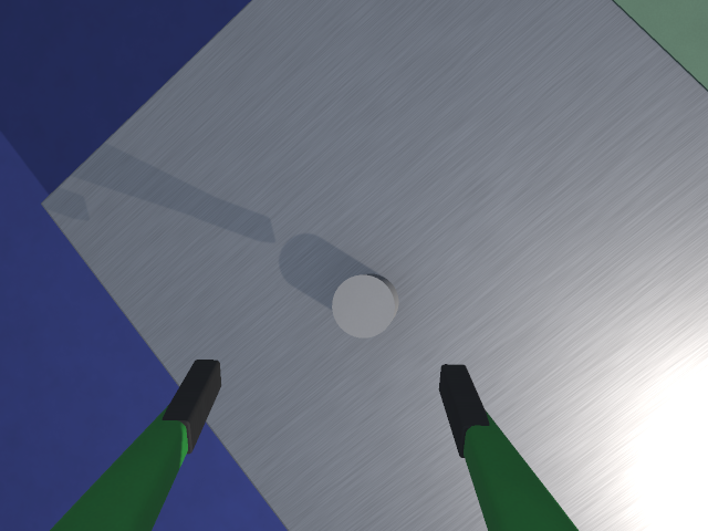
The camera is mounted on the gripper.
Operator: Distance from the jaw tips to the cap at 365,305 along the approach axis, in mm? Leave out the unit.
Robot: 62
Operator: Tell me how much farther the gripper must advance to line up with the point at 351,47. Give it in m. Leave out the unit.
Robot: 0.138
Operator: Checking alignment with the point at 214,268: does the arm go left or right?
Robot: left
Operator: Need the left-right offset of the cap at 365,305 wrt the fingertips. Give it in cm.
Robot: right 1.5
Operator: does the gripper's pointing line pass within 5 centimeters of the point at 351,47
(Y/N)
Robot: N
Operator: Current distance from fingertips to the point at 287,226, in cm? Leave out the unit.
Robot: 11.9
